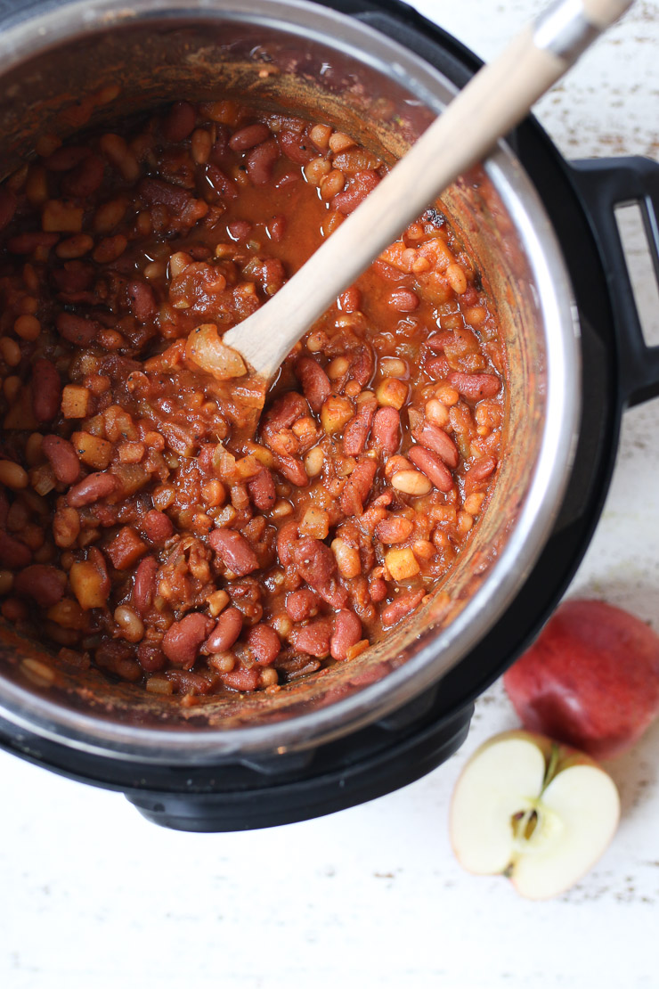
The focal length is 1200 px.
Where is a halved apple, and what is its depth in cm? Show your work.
Position in the image: (532, 814)
Edges: (453, 794), (614, 832)
Apparent size = sqrt((614 - 453)^2 + (832 - 794)^2) = 165 px
True size ≈ 7.0 cm
Depth = focal length * true size / apparent size = 1200 * 7.0 / 165 = 50.9 cm
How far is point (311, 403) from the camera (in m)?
0.460
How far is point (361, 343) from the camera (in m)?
0.458
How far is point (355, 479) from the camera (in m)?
0.455
